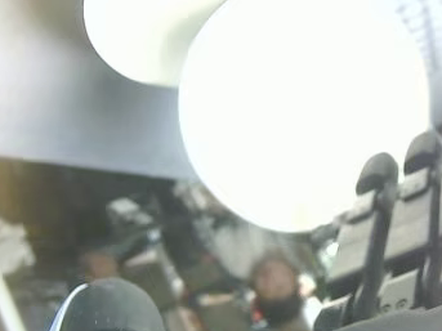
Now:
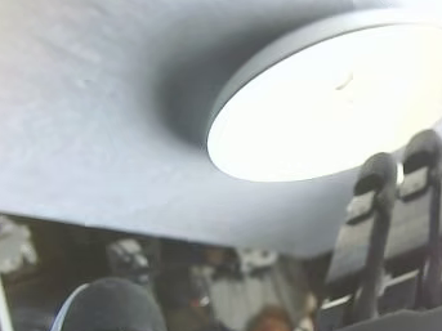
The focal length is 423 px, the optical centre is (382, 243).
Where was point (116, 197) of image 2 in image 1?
[51, 128]
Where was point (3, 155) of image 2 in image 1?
out of view
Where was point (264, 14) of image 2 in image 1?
out of view
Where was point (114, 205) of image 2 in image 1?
[52, 137]
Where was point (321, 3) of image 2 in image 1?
out of view
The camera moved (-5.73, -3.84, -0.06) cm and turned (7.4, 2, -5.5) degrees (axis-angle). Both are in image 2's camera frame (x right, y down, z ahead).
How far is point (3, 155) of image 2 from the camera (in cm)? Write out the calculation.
In image 1: out of view, so can't triangulate
Depth ~ 24.1 cm
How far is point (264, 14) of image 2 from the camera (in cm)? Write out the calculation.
In image 1: out of view, so can't triangulate
Depth ~ 21.6 cm
